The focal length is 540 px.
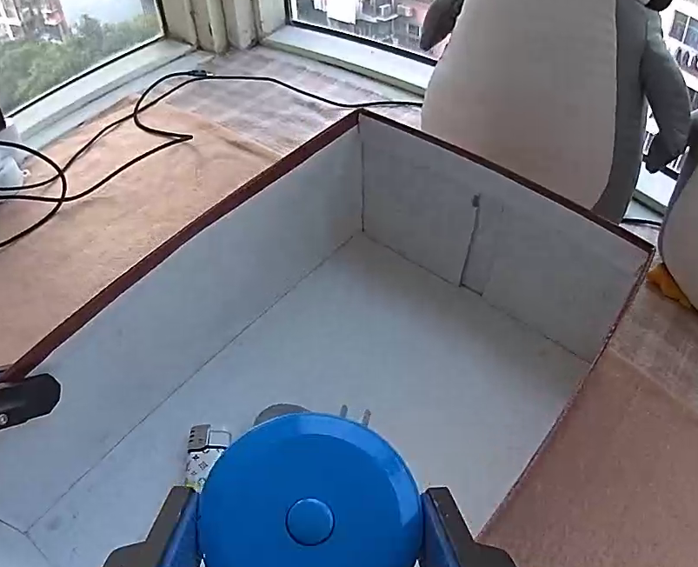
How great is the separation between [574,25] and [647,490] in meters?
0.283

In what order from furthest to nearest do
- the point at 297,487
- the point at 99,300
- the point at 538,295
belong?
the point at 538,295 > the point at 99,300 > the point at 297,487

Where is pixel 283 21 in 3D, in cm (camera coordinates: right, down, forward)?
(-7.7, -34.2, 63.2)

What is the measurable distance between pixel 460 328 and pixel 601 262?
102 millimetres

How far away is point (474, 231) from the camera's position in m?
0.318

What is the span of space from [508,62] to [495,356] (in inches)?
7.84

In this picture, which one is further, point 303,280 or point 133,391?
point 303,280

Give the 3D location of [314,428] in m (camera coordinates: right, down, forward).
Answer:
(-0.007, 0.030, 0.110)

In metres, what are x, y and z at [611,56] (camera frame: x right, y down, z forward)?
(0.168, -0.151, 0.294)

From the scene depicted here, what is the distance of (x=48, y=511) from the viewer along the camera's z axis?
245mm

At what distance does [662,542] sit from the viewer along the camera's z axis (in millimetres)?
235

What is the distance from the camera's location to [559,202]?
0.263 meters

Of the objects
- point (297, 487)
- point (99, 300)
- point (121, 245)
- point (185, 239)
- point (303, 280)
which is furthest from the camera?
point (121, 245)

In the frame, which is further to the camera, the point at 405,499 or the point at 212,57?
the point at 212,57

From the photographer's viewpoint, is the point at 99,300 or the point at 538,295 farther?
the point at 538,295

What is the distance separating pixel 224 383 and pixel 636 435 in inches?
9.85

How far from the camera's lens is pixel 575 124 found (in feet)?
1.085

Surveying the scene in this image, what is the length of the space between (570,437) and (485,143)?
0.211m

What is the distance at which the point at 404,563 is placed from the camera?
10.0cm

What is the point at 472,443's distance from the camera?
279mm

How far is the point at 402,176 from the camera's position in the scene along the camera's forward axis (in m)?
0.328

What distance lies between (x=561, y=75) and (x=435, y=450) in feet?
0.823

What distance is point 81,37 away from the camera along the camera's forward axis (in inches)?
21.34
